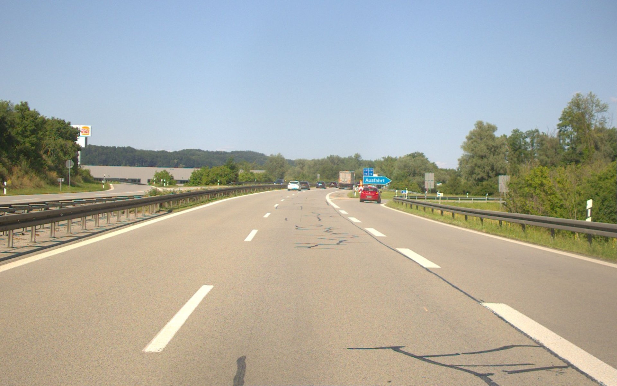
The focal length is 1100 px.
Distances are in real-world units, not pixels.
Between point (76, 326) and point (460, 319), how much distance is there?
423 cm

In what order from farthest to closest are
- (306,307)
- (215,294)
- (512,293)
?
1. (512,293)
2. (215,294)
3. (306,307)

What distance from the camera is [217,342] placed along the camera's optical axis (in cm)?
1043

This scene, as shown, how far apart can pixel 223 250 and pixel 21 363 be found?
47.6 feet

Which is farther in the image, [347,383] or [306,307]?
[306,307]

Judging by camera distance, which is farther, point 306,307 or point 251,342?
point 306,307

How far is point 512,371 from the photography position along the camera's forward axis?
9.03 meters

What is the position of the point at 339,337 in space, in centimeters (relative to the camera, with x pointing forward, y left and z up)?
(1085, -33, -145)

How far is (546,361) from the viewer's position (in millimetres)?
9564

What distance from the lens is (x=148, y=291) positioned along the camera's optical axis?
14.9 metres

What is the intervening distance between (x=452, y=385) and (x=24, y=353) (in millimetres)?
3750

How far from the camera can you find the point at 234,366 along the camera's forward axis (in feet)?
29.7

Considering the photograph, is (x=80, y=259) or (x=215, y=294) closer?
(x=215, y=294)

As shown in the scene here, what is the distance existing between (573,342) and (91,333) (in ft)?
15.4

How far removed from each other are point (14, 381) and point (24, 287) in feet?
23.0

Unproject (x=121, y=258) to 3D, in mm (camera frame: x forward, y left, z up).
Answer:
(20542, 3456, -1282)

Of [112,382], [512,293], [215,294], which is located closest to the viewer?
[112,382]

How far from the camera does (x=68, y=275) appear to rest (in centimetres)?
1694

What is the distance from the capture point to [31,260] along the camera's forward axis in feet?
64.7

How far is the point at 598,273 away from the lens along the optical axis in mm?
19596

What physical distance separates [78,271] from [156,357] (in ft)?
28.0

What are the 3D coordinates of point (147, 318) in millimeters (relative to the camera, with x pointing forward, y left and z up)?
(12030, 1739, -1407)

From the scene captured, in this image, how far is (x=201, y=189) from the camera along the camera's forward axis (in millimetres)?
60235
